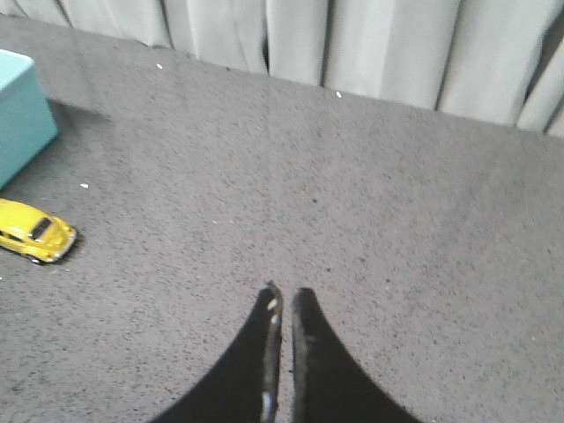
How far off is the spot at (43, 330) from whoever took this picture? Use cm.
39.5 cm
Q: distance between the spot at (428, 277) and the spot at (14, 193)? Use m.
0.465 m
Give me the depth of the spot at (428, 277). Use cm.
43.7 cm
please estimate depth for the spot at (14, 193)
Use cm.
49.5 cm
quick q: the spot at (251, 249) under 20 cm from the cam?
no
